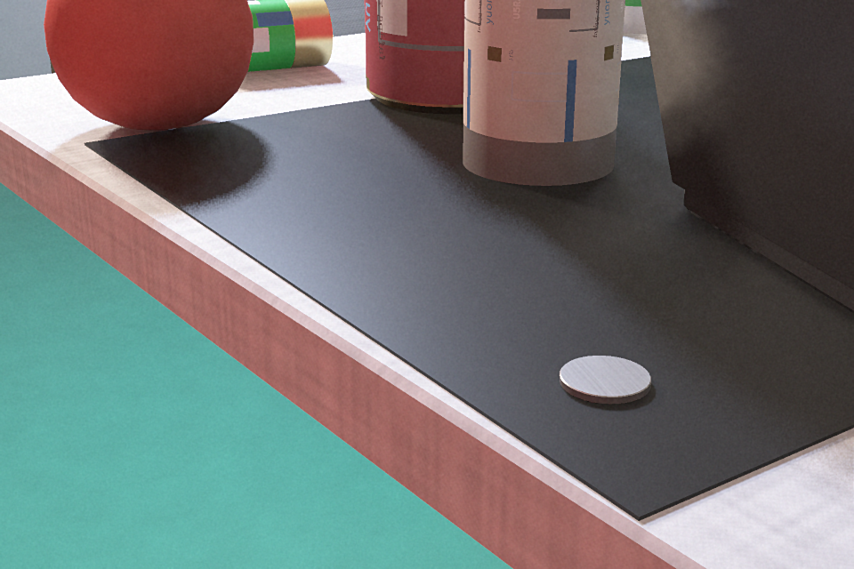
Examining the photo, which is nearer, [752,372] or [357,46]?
[752,372]

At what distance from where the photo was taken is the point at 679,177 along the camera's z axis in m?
0.365

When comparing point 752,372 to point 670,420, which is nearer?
point 670,420

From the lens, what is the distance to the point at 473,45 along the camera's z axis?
39.1 cm

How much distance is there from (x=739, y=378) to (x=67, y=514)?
4.734ft

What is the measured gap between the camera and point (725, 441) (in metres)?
0.237

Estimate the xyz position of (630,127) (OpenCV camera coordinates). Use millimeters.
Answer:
(81, -62, 464)

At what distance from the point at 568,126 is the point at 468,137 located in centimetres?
3.8

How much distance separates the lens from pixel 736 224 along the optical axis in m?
0.340

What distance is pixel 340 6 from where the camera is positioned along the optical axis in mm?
2341

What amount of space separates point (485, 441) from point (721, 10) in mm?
136

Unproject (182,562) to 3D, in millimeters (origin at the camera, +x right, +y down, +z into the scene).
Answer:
(-307, 350, 1466)

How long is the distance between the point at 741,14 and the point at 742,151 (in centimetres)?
4.1

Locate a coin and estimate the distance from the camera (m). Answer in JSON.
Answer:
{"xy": [605, 380], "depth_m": 0.257}

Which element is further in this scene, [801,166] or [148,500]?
[148,500]

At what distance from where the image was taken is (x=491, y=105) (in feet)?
1.280

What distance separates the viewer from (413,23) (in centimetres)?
46.8

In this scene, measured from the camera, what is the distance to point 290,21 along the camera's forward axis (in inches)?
21.57
